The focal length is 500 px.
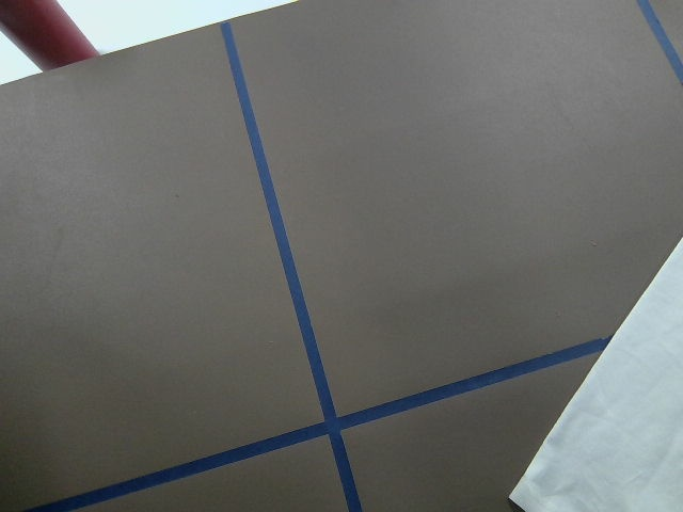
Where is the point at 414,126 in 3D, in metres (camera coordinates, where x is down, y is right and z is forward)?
(-0.123, 0.067, 0.461)

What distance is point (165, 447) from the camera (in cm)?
40.1

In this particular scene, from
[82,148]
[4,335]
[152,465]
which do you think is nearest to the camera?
[152,465]

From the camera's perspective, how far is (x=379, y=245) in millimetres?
435

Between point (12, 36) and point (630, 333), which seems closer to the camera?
point (630, 333)

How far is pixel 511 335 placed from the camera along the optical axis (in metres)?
0.412

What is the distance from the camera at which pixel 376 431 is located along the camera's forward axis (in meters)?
0.398

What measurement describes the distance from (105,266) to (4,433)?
0.519ft

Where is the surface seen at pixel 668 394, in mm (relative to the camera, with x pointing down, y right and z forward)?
(108, 261, 395)

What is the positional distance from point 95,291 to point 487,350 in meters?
0.340

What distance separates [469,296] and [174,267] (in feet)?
0.843

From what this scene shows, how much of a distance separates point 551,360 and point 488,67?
275mm

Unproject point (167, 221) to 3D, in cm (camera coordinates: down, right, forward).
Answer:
(-3.4, -15.8, 44.8)

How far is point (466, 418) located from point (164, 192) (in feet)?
1.076

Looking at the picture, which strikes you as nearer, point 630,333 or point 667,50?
point 630,333

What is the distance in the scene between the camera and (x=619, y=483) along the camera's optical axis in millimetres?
381

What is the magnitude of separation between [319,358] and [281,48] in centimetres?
30.1

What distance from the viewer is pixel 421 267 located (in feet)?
1.407

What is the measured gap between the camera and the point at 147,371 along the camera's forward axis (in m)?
0.416

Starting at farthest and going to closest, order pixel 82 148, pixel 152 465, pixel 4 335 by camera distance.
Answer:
pixel 82 148 > pixel 4 335 > pixel 152 465

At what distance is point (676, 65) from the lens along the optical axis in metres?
0.465

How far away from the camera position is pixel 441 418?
39.9 cm

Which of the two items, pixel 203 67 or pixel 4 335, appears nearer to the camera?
pixel 4 335
